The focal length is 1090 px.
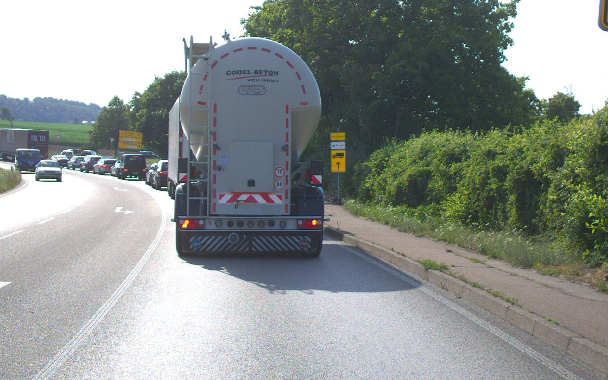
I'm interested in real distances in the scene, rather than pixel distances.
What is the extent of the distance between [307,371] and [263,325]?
237 centimetres

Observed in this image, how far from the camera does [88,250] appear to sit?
19185 mm

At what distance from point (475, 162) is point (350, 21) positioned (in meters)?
21.3

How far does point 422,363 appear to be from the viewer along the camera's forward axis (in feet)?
28.1

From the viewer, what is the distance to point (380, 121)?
44.1 metres

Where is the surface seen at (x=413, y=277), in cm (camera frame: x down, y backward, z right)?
(130, -1553, 160)

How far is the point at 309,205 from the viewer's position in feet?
59.5

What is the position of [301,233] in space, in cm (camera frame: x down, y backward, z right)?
(78, -1804, 0)

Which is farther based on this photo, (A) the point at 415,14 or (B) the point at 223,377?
(A) the point at 415,14

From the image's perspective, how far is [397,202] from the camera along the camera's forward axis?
3150cm

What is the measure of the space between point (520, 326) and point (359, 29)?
3984 cm

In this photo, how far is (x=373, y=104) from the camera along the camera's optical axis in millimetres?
44641

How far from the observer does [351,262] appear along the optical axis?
59.1 feet

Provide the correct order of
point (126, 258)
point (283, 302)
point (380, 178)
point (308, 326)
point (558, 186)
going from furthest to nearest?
point (380, 178), point (558, 186), point (126, 258), point (283, 302), point (308, 326)

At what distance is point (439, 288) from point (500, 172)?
8698 mm

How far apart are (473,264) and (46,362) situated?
919 centimetres

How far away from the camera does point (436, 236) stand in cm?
2297

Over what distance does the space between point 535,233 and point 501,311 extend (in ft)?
29.1

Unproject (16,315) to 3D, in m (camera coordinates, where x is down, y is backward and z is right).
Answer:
(1.30, -11.00, -2.89)

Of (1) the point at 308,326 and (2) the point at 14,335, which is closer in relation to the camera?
(2) the point at 14,335

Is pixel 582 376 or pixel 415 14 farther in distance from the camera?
pixel 415 14

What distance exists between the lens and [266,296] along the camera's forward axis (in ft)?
42.3

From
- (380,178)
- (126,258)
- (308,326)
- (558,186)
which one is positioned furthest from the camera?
(380,178)
